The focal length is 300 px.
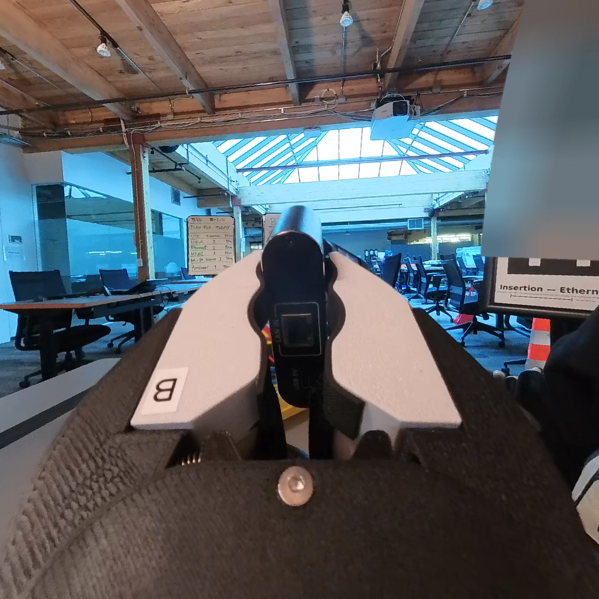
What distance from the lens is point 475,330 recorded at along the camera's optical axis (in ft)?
11.569

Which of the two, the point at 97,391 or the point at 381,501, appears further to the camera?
the point at 97,391

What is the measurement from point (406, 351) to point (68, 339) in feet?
10.301

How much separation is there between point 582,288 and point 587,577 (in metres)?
0.739

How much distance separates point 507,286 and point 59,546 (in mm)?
793

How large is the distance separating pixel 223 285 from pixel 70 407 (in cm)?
60.1

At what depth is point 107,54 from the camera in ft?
9.758

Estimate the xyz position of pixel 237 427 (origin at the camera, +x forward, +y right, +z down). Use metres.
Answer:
(0.072, -0.014, 0.029)

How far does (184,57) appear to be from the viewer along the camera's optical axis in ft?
10.789

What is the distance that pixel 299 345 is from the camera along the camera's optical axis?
0.118m

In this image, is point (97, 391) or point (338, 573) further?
point (97, 391)

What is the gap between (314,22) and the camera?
9.656 ft

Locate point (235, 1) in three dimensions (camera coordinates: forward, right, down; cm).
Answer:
(266.5, -61.0, -283.6)

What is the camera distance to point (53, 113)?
14.245 feet

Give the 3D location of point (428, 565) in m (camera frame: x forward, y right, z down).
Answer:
(0.044, 0.018, 0.036)

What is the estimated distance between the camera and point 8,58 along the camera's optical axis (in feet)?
10.760

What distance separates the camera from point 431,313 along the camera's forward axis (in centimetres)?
479.0

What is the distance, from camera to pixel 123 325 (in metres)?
4.920

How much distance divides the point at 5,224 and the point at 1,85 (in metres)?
1.836

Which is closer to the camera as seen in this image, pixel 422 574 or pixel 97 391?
pixel 422 574

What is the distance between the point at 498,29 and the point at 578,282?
166.86 inches
